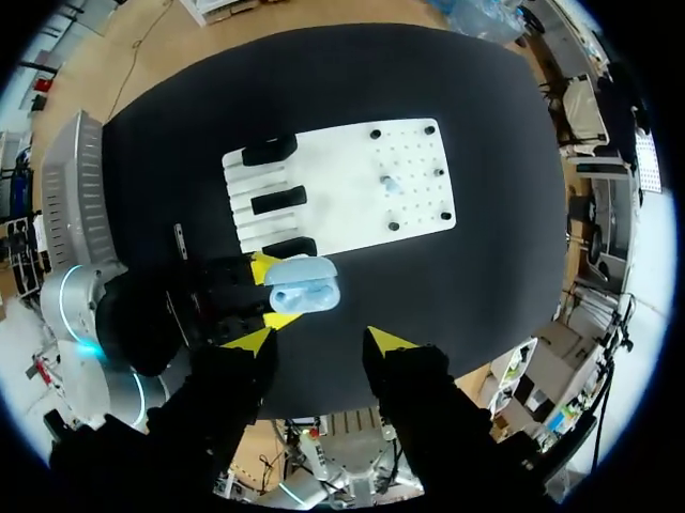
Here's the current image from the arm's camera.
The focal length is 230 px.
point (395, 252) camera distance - 29.9 centimetres
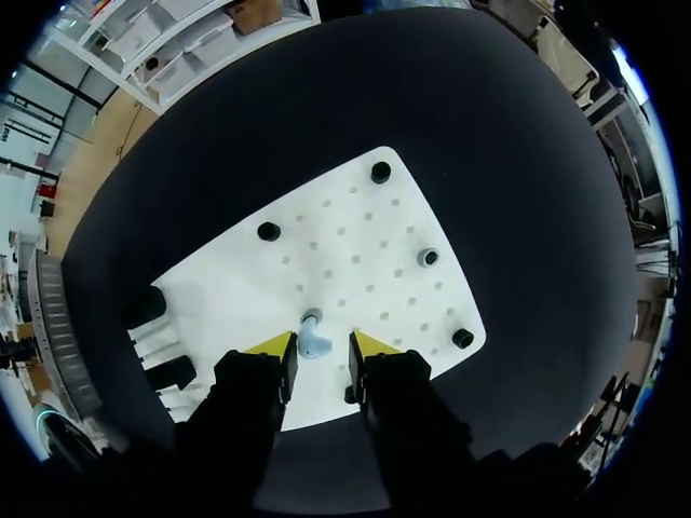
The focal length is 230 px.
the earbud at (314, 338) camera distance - 10.8 centimetres
